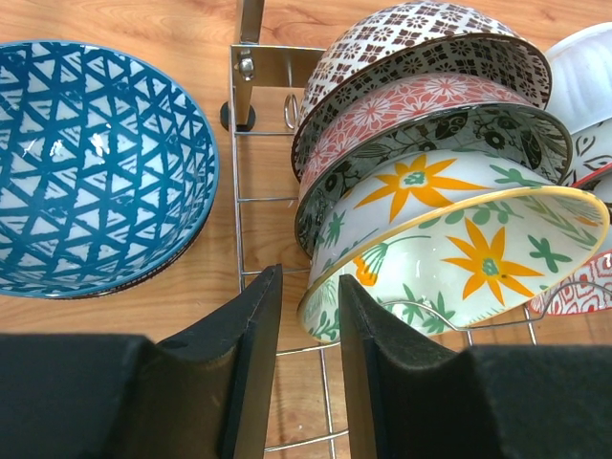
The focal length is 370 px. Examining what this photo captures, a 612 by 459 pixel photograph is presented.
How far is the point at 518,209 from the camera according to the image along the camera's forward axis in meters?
0.163

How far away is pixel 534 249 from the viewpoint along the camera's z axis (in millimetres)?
165

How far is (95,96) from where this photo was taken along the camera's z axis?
0.601 feet

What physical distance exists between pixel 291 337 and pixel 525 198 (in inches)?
5.63

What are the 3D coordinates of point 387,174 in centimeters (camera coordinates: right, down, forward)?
(2.6, -2.0, 12.9)

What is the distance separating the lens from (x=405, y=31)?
126 millimetres

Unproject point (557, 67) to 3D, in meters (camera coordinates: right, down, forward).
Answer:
(0.119, -0.080, 0.178)

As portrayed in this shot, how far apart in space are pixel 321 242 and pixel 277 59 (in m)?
0.108

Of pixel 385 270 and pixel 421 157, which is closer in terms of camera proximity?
pixel 421 157

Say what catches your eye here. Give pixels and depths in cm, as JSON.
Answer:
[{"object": "blue triangle-patterned bowl", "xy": [91, 167], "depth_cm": 19.3}, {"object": "flowered bowl", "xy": [459, 259], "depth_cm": 19.3}]

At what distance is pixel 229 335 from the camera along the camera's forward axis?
0.082 metres

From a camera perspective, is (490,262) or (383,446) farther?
(490,262)

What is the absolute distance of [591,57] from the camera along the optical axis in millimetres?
167

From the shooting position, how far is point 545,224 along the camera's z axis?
0.152 m

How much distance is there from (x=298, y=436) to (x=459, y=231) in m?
0.141

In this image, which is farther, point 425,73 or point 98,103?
point 98,103

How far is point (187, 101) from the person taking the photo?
6.85 inches

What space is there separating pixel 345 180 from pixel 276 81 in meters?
0.093
